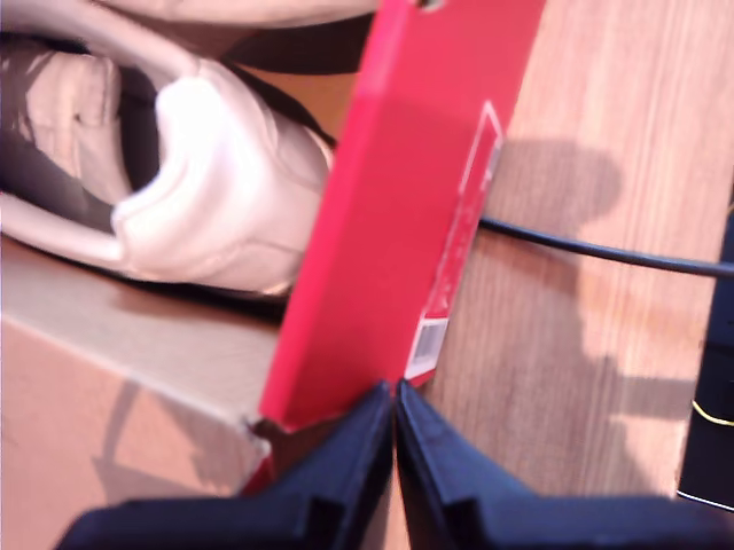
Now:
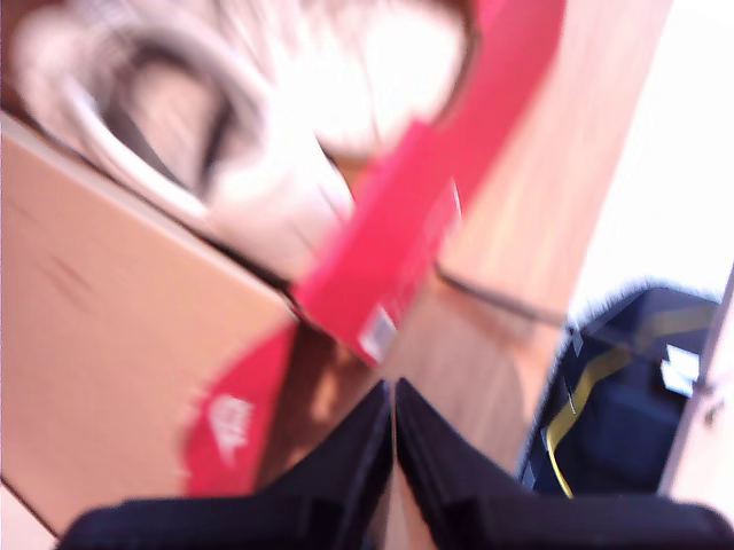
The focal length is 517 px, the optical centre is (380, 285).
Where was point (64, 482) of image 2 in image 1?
out of view
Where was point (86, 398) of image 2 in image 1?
hidden
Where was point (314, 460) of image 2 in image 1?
on the gripper
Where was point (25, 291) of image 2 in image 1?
out of view
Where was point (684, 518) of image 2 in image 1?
on the gripper
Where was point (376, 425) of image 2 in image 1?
on the gripper
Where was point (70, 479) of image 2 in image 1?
out of view
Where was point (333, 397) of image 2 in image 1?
hidden
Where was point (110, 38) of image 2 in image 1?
out of view
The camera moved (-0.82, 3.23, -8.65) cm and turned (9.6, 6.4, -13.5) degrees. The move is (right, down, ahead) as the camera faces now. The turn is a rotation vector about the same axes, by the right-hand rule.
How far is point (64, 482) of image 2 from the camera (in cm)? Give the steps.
In image 1: out of view, so can't triangulate
Depth by eye ≈ 27.7 cm
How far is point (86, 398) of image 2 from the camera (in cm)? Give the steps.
In image 1: hidden, so can't triangulate
Depth by eye ≈ 23.9 cm
